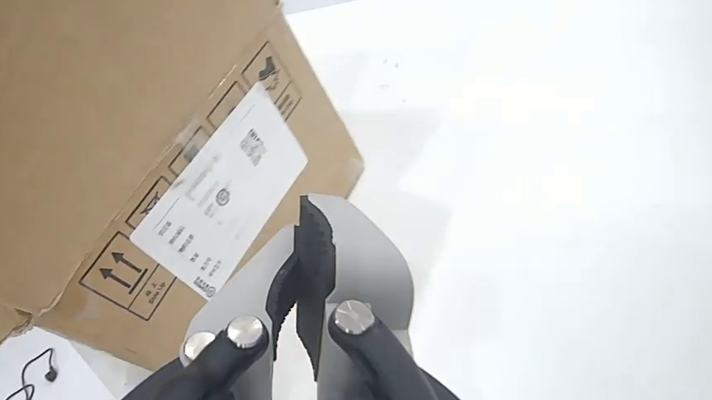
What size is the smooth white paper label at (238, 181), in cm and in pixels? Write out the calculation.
Physical size ≈ 12.4 cm
Edges: (168, 269), (286, 123)
Size in pixels = √((286 − 168)² + (269 − 123)²) = 188 px
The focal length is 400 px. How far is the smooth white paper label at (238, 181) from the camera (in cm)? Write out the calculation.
Distance from the camera = focal length × physical size / size in pixels = 400 × 12.4 / 188 = 26.4 cm
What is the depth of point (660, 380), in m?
0.181
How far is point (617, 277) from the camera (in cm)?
21.6
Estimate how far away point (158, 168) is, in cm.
21.2
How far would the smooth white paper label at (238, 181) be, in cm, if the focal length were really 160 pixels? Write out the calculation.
Distance from the camera = focal length × physical size / size in pixels = 160 × 12.4 / 188 = 10.6 cm
